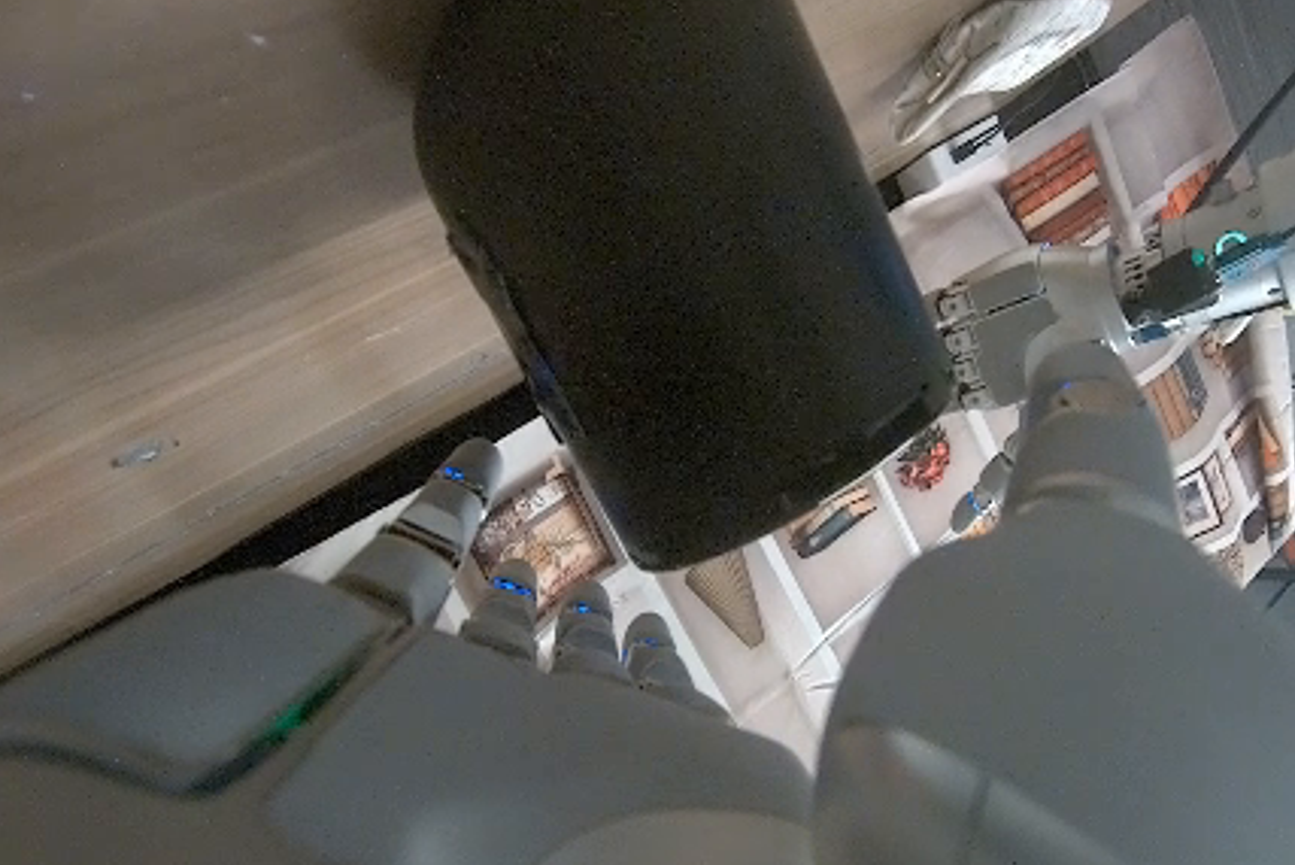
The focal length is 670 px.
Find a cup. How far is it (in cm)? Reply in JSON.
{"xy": [662, 226], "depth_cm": 12.6}
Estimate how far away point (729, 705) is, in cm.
81.2
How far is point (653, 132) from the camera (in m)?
0.123
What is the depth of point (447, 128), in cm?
13.6
